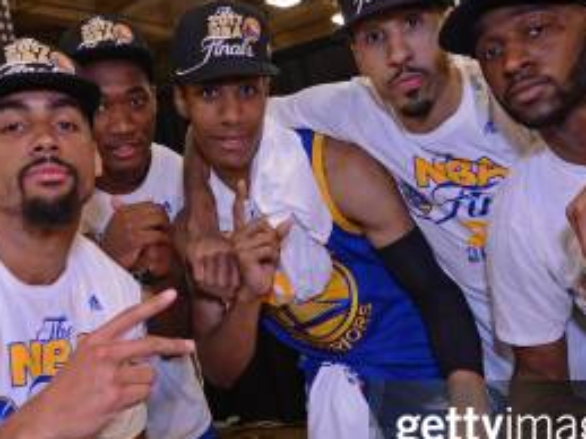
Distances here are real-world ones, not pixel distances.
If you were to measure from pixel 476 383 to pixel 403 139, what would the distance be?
2.32 ft

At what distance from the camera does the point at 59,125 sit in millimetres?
1516

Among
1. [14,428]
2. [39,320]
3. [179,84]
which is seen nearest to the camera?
[14,428]

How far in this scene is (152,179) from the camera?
2502mm

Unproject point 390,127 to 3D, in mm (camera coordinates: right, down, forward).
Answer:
(275, -256, 2066)

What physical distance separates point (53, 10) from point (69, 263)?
9.04 meters

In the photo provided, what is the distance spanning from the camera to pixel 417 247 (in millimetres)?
1950

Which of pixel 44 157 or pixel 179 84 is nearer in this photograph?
pixel 44 157

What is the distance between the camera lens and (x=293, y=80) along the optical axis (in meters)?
5.18

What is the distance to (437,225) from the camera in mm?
2015

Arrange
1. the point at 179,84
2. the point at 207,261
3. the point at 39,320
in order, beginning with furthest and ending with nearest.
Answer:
the point at 179,84 → the point at 207,261 → the point at 39,320

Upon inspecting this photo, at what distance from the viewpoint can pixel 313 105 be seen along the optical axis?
2.33 meters

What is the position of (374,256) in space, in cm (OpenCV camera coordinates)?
(23, 11, 199)

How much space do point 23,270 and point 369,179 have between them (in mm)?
982

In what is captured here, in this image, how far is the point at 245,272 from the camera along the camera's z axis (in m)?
1.71

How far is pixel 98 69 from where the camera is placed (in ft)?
7.61

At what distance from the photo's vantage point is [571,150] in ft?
5.31

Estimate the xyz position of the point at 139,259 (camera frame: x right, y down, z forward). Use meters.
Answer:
(-0.46, 0.12, 2.02)

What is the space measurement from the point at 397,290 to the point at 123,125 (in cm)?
107

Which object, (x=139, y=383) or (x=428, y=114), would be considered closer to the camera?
(x=139, y=383)

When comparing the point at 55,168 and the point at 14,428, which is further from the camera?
the point at 55,168

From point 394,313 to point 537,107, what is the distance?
0.71m

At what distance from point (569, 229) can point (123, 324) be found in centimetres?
103
